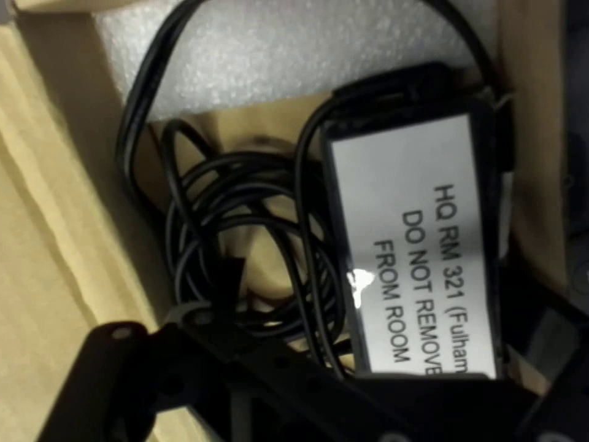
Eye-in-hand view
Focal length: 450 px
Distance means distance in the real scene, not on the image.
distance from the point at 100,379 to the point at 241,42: 10.3 cm
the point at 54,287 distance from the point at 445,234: 11.9 cm
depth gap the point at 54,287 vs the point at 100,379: 4.7 cm
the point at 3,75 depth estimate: 11.5 cm
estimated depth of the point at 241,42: 14.0 cm
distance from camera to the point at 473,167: 12.3 cm
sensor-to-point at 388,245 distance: 13.3 cm
